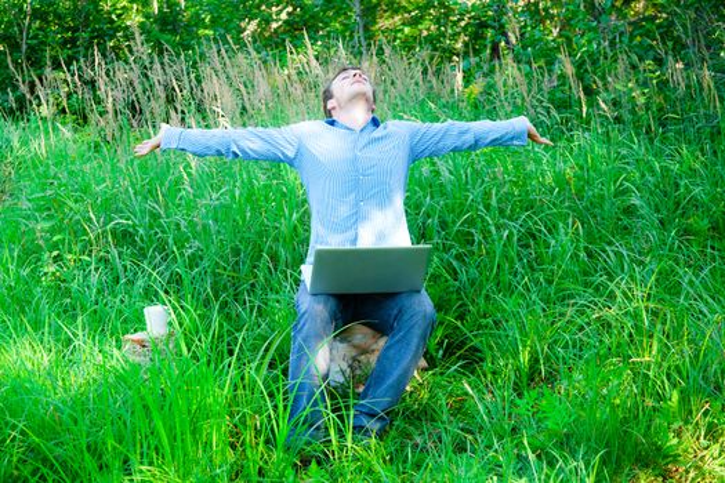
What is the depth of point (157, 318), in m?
3.72
